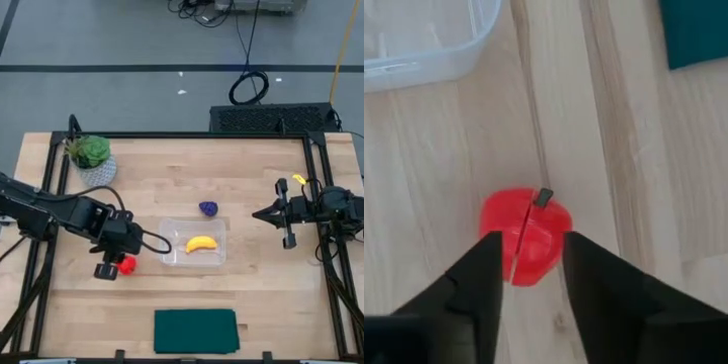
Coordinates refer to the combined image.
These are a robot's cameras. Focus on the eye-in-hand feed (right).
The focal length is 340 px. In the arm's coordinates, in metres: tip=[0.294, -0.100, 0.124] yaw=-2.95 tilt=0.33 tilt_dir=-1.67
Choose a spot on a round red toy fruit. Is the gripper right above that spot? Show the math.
Round red toy fruit: pixel (526, 234)
Going straight down, the gripper lands at: (510, 220)
Offset right in the image ≈ 0.009 m
Offset up in the image ≈ -0.007 m
Image right, in the arm's axes = (cos(yaw), sin(yaw)) = (cos(-2.95), sin(-2.95)) = (-0.982, -0.190)
Image up, in the arm's axes = (-sin(yaw), cos(yaw)) = (0.190, -0.982)
Move = offset right × image right + offset up × image up = 0.009 × (-0.982, -0.190) + (-0.007) × (0.190, -0.982) = (-0.010, 0.005) m
Target = tip + move = (0.294, -0.100) + (-0.010, 0.005) = (0.284, -0.095) m
Length of the move = √((-0.010)² + 0.005²) = 0.011 m
Lined up (within 0.02 m)? 0.011 < 0.02, so yes
